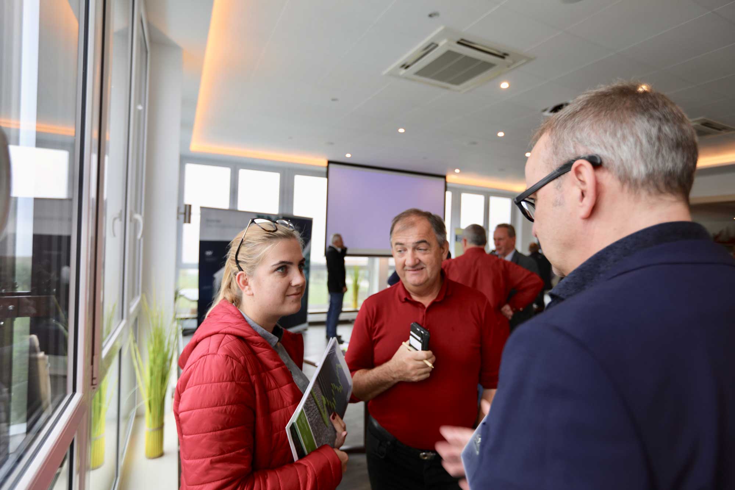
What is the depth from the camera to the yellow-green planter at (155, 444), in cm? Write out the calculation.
Edges: (154, 427), (154, 458)
Actual size across the view ≈ 18.4 cm
Apparent size = 458 − 427 = 31 px
Focal length ≈ 410 px
Distance = focal length × actual size ÷ apparent size = 410 × 18.4 ÷ 31 = 243.4 cm
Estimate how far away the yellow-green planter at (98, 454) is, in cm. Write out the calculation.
Edges: (97, 435), (97, 468)
Actual size across the view ≈ 13.9 cm
Apparent size = 468 − 435 = 33 px
Distance = focal length × actual size ÷ apparent size = 410 × 13.9 ÷ 33 = 172.7 cm
